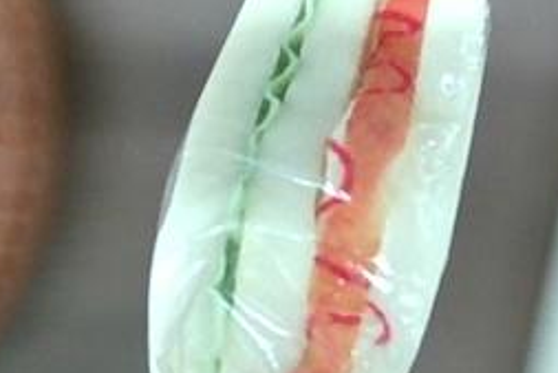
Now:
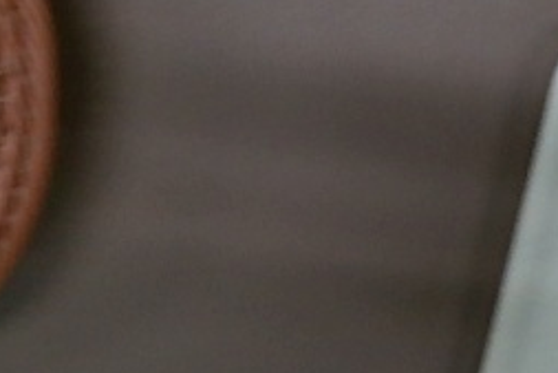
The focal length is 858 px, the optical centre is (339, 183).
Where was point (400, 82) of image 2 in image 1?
hidden
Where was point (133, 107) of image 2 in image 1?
[130, 104]
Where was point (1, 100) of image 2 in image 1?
out of view
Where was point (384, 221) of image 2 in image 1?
hidden
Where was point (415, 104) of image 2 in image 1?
hidden
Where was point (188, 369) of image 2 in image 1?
out of view
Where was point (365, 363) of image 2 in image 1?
out of view
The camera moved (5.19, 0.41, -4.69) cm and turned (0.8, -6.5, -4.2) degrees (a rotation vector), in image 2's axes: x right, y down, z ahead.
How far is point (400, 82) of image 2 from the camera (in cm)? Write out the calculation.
Match in image 1: hidden, so can't triangulate
Estimated depth ≈ 36.8 cm
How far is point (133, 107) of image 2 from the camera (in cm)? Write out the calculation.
Match in image 1: (130, 104)
Lens distortion: small
Without the rotation = (130, 104) rotated by (-0.8, 6.5, 4.2) degrees = (237, 106)
Disparity in x = 237 − 133 = 104 px
Pixels from centre = 237 − 339 = -102 px
Depth = (focal length × move right − pixels from centre × move ahead) ÷ disparity = (858 × 5.19 − (-102) × (-4.69)) ÷ 104 = (4453.02 − 478.38) ÷ 104 = 3974.64 ÷ 104 = 38.2 cm
